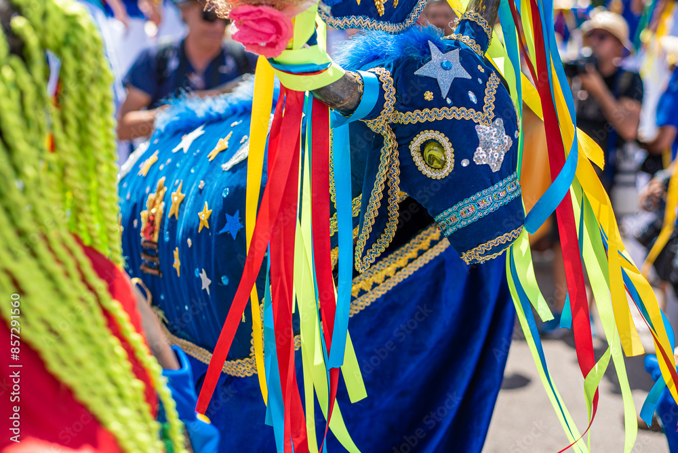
The camera depth at the person holding camera at (x=607, y=87) is 13 feet.
The red ribbon at (x=257, y=249) sits 6 feet from the camera.
The distance between the lens and the blue ribbon at (x=346, y=213) is 6 feet.
In this image, the depth of the straw hat at (x=609, y=26) is roughly 13 feet.
